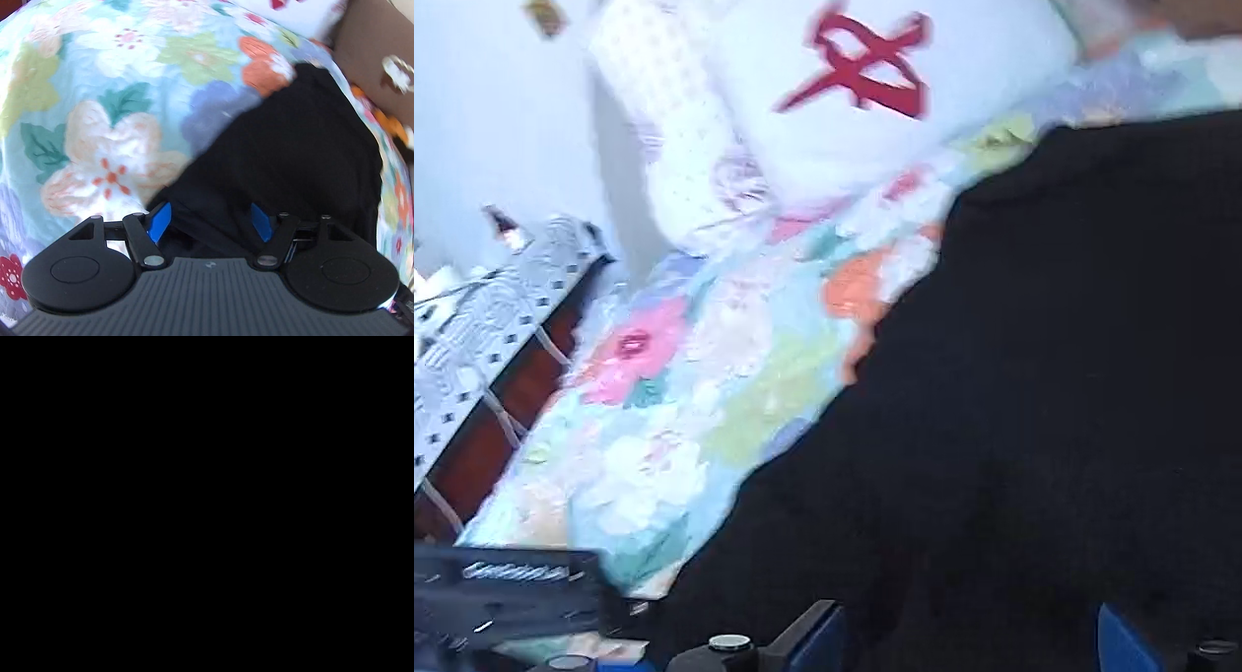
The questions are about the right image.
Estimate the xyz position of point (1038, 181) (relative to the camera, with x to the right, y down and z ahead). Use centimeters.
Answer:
(11.6, -9.0, 40.0)

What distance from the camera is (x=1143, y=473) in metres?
0.227

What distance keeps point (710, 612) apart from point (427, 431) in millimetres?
1045

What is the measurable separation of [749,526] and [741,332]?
0.269m

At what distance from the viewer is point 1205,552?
18.8 centimetres

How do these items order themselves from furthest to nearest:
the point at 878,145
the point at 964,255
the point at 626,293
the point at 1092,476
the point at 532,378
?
the point at 532,378, the point at 626,293, the point at 878,145, the point at 964,255, the point at 1092,476

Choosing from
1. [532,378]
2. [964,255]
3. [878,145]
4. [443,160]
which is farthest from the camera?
[443,160]

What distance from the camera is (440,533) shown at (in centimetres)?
110.8

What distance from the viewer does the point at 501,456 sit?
123.6cm

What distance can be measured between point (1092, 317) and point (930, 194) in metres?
0.284

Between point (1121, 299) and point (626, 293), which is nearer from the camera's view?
point (1121, 299)

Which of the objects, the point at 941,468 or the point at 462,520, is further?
the point at 462,520

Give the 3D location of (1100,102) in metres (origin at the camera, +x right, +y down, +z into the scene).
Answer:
(0.181, -0.169, 0.470)

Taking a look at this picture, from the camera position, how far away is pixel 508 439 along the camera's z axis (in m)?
1.252

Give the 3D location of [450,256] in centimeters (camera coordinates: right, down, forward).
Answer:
(-89.4, -21.5, 156.5)

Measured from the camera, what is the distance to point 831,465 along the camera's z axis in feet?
1.158

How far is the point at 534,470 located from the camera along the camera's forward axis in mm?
689

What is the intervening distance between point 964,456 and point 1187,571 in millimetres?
117

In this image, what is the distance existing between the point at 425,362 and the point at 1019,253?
1153mm

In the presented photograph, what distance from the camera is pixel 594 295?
146.6 centimetres

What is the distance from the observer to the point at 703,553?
1.211ft

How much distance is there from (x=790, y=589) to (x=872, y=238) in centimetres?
34.1
